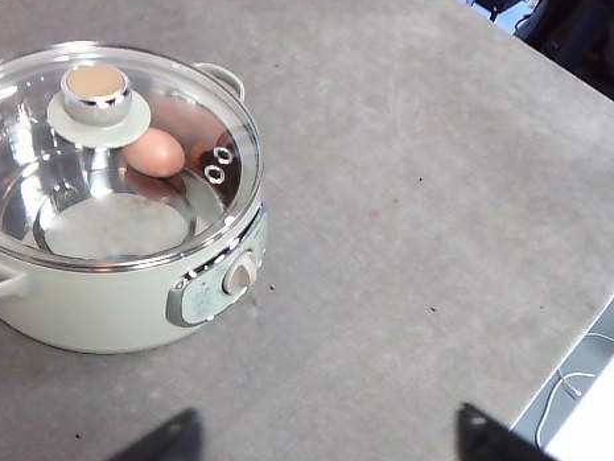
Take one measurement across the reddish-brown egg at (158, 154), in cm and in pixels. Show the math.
Physical span ≈ 4.6 cm
Edges: (137, 171), (178, 140)
Apparent span = √((178 - 137)² + (171 - 140)²) = 51 px
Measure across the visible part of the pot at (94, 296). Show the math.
Physical span ≈ 26.7 cm
Edges: (85, 351), (106, 44)
Apparent span = √((106 - 85)² + (351 - 44)²) = 308 px
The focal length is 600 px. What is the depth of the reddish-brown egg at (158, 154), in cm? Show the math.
Distance = focal length × physical span / apparent span = 600 × 4.6 / 51 = 54.1 cm
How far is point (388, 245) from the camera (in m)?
0.640
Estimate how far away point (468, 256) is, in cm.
65.4
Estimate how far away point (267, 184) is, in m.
0.653
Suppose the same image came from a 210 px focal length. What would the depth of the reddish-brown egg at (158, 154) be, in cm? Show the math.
Distance = focal length × physical span / apparent span = 210 × 4.6 / 51 = 18.9 cm
